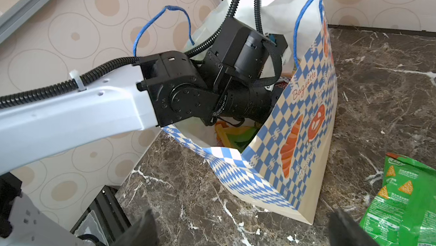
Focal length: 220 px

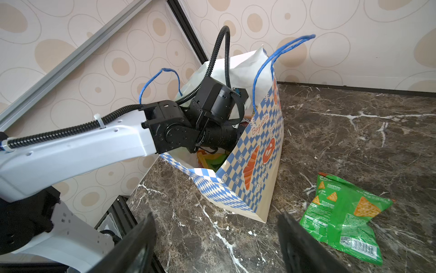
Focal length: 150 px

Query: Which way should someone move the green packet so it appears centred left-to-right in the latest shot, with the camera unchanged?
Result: left
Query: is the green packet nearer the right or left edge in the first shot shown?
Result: right
